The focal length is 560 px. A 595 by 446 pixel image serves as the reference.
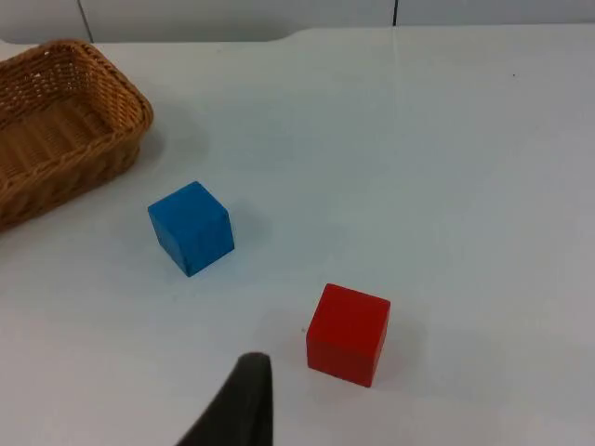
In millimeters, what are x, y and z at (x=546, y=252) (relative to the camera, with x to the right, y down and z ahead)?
(214, 11, 491)

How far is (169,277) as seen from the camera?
48.4 centimetres

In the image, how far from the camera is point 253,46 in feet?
2.33

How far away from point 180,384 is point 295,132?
11.75 inches

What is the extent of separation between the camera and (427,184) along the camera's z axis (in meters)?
0.55

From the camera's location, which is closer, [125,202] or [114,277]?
[114,277]

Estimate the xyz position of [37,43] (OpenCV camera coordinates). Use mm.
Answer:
(-347, -263, 767)

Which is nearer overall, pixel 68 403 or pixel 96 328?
pixel 68 403

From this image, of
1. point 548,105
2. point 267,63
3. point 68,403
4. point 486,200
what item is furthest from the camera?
point 267,63

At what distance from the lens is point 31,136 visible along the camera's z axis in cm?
59.1

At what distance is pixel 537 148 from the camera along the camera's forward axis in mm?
576

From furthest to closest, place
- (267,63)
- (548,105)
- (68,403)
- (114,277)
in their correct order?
(267,63) → (548,105) → (114,277) → (68,403)

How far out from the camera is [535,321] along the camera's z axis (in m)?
0.45

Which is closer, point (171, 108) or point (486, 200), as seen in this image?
point (486, 200)

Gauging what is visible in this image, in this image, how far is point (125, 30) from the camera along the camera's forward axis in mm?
751

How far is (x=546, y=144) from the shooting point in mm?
579

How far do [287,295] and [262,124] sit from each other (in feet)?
0.74

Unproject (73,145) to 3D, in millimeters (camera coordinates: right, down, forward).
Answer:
(-226, -96, 581)

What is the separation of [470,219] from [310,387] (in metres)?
0.22

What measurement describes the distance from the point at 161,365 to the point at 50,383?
0.267 ft

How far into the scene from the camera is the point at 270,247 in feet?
1.65

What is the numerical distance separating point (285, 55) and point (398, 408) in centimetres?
46.2

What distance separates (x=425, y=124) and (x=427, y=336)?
0.856ft
